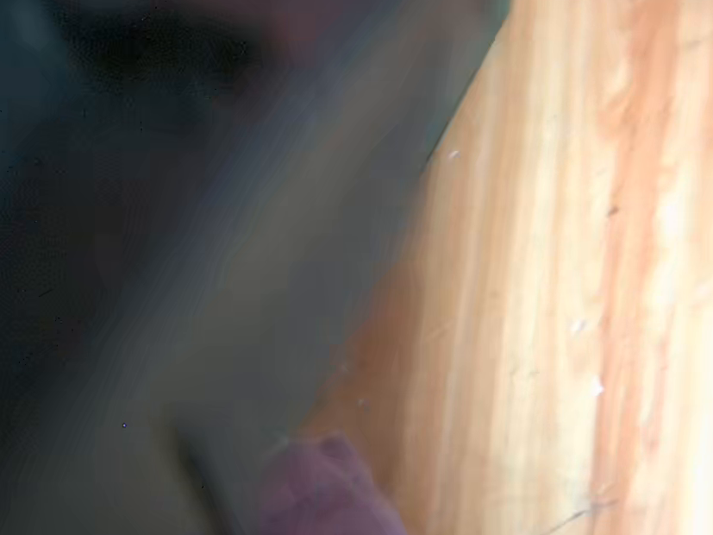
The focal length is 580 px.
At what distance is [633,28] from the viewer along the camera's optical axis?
0.187 metres

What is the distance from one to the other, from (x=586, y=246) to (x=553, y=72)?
0.192ft

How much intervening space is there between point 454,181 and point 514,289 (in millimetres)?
43

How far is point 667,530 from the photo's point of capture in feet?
0.459

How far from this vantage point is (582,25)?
196mm

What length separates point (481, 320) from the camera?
0.601 feet

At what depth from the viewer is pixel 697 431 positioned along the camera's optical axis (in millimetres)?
144

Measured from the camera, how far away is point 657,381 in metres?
0.152

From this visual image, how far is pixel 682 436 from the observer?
0.477 ft

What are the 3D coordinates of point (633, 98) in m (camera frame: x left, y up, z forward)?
(-0.087, 0.048, 0.181)

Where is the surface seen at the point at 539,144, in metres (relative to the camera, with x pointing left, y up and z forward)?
(-0.061, 0.037, 0.192)

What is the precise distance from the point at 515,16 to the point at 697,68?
0.064m

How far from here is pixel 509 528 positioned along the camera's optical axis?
6.28 inches

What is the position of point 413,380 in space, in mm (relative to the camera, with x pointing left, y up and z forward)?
(-20, -36, 189)

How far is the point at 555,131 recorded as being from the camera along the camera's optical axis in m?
0.190
